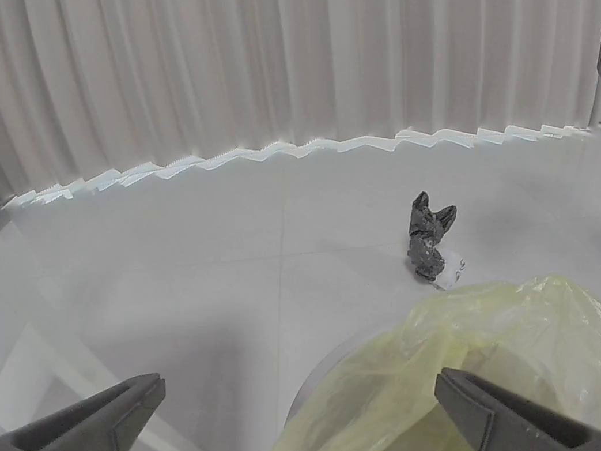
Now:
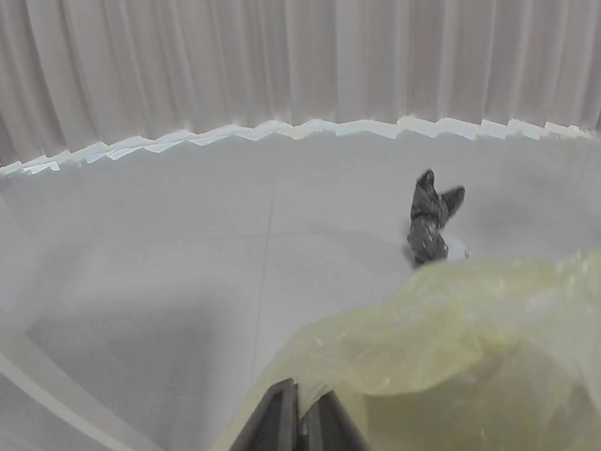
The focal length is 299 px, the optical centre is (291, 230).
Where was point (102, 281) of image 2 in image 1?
[131, 306]
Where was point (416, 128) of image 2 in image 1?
[414, 140]
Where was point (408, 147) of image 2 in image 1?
[407, 159]
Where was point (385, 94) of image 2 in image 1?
[382, 111]
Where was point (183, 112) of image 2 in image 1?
[190, 138]
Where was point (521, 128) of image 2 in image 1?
[517, 133]
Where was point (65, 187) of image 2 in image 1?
[82, 216]
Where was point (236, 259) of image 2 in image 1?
[254, 280]
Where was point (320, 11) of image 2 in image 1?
[314, 35]
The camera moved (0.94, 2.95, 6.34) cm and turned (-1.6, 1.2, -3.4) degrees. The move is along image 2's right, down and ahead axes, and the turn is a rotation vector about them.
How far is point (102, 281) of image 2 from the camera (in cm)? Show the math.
Match in image 1: (131, 306)
Lens distortion: too large to triangulate
Depth ≈ 58.0 cm
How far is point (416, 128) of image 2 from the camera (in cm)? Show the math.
Match in image 1: (414, 140)
Lens distortion: too large to triangulate
Depth ≈ 119.6 cm
